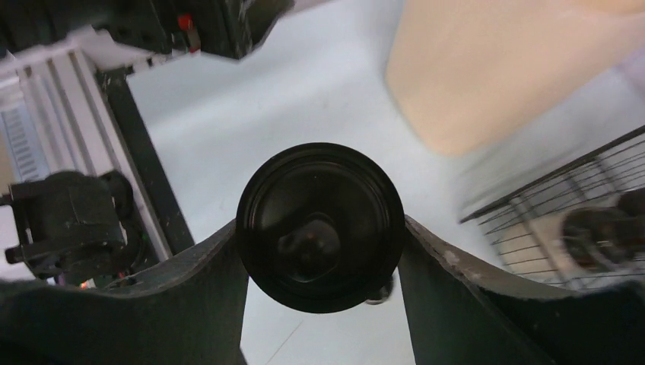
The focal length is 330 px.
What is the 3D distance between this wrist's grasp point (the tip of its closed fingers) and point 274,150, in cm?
31.2

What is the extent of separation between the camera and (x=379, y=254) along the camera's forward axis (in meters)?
0.12

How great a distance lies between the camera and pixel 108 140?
438mm

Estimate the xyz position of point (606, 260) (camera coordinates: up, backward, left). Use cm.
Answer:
(-6.5, -27.4, -23.9)

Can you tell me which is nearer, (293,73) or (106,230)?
(106,230)

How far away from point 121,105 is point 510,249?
1.780 ft

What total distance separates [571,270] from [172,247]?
434 millimetres

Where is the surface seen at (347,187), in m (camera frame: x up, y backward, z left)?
(-0.001, -0.118, -0.008)

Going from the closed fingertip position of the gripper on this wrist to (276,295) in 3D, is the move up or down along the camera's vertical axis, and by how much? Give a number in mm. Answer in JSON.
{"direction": "down", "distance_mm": 22}

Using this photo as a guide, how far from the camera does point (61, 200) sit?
271mm

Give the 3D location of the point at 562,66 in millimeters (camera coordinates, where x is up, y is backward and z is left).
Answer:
(93, -256, -187)

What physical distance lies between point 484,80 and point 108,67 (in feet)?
1.68

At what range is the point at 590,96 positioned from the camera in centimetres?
51.3

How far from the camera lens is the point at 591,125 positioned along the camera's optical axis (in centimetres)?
49.4

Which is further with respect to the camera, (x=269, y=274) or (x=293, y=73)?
(x=293, y=73)

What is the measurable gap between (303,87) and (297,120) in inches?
2.23

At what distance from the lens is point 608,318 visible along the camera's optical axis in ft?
0.13

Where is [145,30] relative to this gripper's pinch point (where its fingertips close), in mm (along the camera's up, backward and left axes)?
(97, -19, 93)

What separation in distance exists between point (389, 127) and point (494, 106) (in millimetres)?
169

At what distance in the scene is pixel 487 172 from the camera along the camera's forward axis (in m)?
0.46

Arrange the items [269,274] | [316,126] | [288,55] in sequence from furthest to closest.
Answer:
1. [288,55]
2. [316,126]
3. [269,274]

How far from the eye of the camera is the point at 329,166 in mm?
119

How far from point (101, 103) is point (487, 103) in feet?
1.61

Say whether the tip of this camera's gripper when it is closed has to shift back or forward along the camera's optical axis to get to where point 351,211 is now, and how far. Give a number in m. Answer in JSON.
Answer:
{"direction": "back", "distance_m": 0.032}

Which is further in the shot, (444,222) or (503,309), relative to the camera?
(444,222)

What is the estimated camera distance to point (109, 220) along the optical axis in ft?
0.95

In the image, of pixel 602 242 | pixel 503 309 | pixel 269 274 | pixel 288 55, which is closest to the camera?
pixel 503 309
